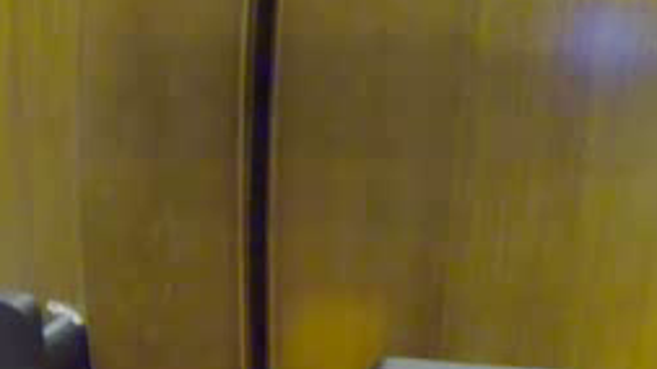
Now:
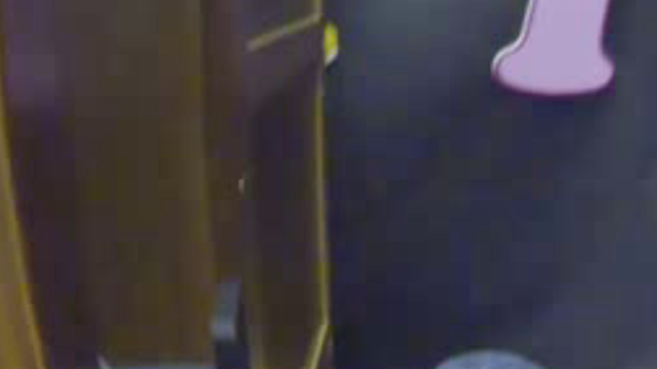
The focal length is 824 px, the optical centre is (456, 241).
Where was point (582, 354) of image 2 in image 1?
out of view
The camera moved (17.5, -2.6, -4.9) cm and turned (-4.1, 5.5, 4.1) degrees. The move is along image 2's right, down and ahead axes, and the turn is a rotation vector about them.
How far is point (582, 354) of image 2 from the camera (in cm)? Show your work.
In image 1: out of view, so can't triangulate
Depth by eye ~ 115.8 cm
